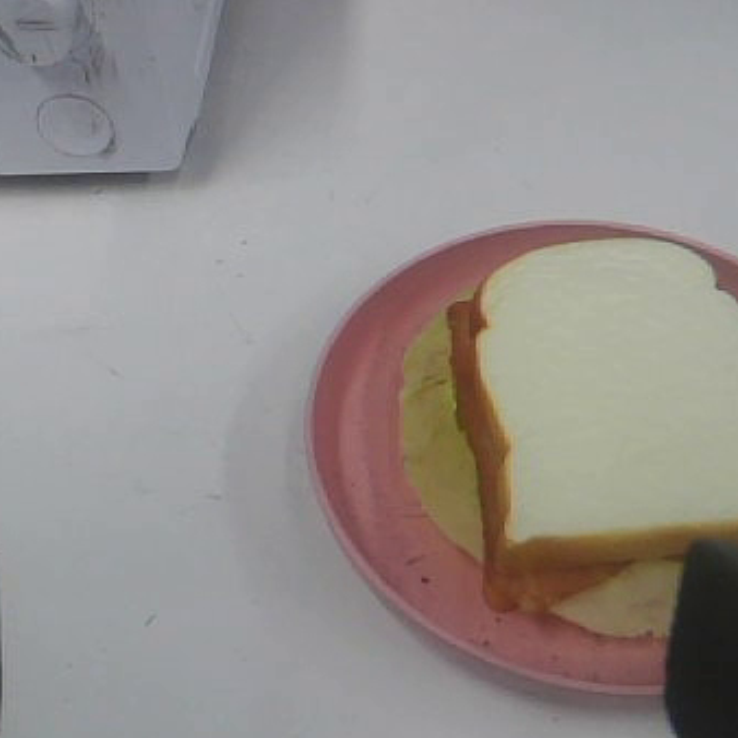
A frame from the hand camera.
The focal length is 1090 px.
Operator: How wide is the round button at (75,125) where the fingers would close on it in cm? Return JSON.
Robot: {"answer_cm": 3.5}
Operator: The round button at (75,125) or the pink plate: which one is farther away from the camera? Return JSON.
Robot: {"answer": "round button"}
Operator: Taking depth into account, what's the distance between the pink plate at (409,562) and the round button at (75,125) in cm? Return JSON.
Robot: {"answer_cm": 26.1}
